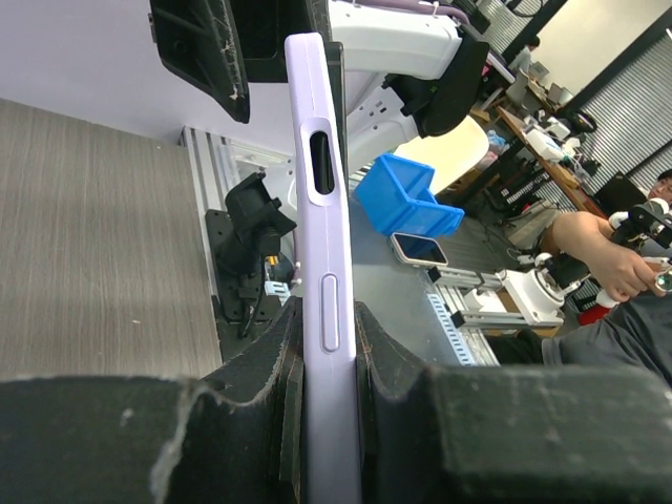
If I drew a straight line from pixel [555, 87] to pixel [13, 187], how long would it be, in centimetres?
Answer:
491.9 cm
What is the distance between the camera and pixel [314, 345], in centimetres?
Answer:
9.1 cm
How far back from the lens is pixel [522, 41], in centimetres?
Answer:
427.7 cm
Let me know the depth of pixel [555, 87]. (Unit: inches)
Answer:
168.0 in
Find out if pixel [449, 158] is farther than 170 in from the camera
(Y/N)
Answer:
N
